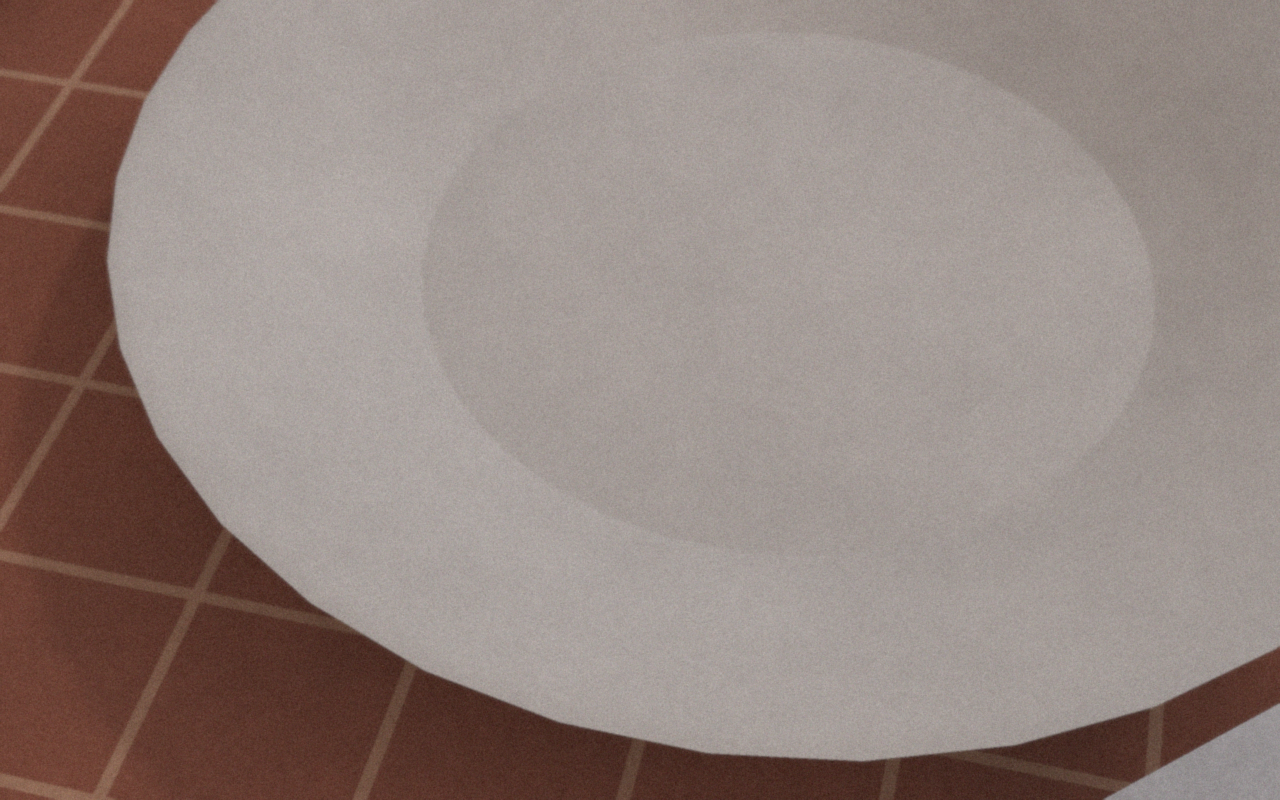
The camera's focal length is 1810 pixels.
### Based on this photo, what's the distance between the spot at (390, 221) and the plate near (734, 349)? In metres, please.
roughly 0.060m

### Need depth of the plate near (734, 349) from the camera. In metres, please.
roughly 0.272m

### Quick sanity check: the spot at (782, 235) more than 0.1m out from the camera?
yes

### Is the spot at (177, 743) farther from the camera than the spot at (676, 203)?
no

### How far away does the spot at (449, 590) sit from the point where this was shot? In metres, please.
roughly 0.227m

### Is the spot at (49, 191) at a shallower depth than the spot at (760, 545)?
no

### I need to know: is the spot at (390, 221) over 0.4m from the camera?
no

